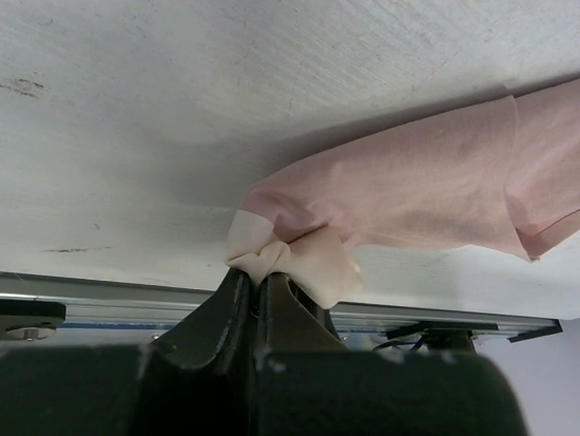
How far are the point at <314, 156> and the point at <476, 103> from each other? I need it in centimetres. Round it. Just the number. 5
What's the depth of the point at <4, 283> in this frame? I need it in centimetres. Round it. Just the number. 22
Estimate how far from the lens the point at <421, 333> is. I need it in centimetres. Round it. Just the number. 54
Give the depth of the point at <314, 156> relative to the camera. I need it in centimetres. Round it. Just the number. 14
Check whether the distance from the camera to the point at <476, 103> is below 20 cm. Yes or no? Yes
Does the camera see the point at <198, 151> from a shorter distance than the point at <367, 25>? Yes or no? No
